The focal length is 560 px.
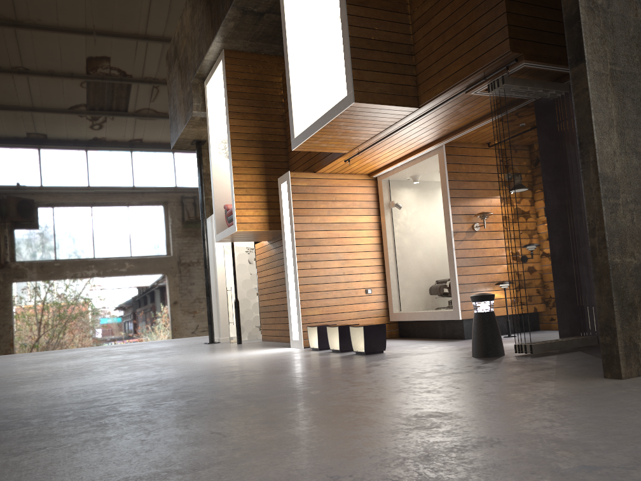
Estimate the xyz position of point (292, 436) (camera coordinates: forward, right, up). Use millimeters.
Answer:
(2994, -149, -1060)

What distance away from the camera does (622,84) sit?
4363mm

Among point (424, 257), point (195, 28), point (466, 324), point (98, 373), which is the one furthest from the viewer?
point (195, 28)

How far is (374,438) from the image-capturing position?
2.82 metres

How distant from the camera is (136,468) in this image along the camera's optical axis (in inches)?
102

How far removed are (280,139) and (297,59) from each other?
106 inches

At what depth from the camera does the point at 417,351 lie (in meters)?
7.35

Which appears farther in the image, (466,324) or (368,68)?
(466,324)

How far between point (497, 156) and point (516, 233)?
896mm

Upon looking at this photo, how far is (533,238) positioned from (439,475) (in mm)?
4383

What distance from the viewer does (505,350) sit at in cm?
662

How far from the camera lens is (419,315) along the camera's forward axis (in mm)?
9420

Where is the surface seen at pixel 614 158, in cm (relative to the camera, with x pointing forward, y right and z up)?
(422, 218, 60)

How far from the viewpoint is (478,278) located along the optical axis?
28.6 ft

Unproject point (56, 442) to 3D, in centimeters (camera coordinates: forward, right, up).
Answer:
(334, -160, -122)

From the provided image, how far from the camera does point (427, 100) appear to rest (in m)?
7.00

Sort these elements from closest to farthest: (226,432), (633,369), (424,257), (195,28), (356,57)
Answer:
1. (226,432)
2. (633,369)
3. (356,57)
4. (424,257)
5. (195,28)

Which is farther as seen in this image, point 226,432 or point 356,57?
point 356,57

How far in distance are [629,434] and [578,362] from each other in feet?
8.74

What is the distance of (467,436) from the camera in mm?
2701

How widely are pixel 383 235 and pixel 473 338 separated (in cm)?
445

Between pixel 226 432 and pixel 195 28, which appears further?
pixel 195 28

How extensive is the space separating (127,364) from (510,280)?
619 centimetres
